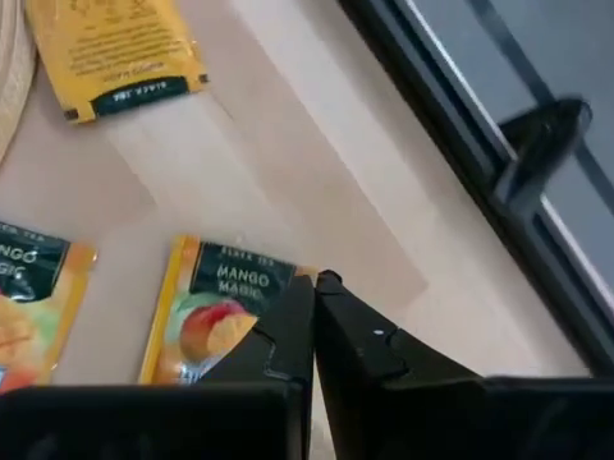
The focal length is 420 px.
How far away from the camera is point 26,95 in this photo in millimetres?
173

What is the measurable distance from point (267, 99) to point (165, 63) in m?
0.05

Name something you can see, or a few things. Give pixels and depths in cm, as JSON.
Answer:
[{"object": "yellow packet", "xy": [117, 46], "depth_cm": 18.2}]

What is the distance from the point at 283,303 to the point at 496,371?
20.0cm

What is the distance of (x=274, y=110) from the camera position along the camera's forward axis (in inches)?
8.34

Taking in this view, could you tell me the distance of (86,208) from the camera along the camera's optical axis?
0.18 m

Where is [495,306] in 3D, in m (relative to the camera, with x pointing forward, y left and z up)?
(0.243, -0.107, -0.043)

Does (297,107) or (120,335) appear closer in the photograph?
(120,335)

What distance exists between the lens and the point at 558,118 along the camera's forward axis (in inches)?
9.16

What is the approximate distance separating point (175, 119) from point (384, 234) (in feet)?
0.40

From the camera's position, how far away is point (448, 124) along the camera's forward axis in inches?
9.12

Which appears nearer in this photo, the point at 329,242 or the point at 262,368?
the point at 262,368

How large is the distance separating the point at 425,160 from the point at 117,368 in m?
0.19

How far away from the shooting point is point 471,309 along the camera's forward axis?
238 millimetres

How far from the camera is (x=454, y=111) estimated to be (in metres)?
0.23

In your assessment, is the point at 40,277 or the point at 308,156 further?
the point at 308,156

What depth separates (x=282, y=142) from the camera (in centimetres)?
21.1

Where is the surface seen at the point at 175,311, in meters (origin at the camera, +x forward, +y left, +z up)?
(0.184, 0.059, -0.036)
